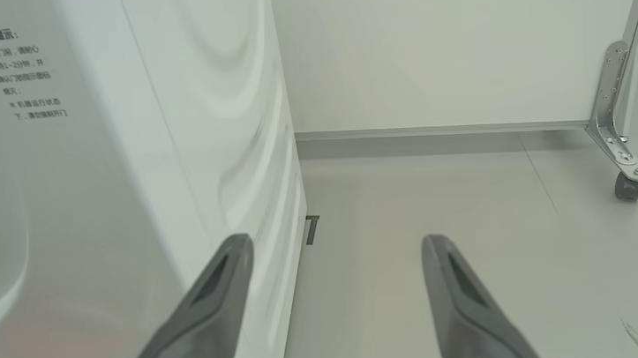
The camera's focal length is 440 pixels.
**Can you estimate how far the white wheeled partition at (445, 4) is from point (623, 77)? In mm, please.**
~380 millimetres

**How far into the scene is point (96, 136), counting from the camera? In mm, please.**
~242 millimetres

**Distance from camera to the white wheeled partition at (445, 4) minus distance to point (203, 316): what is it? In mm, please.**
~734 millimetres

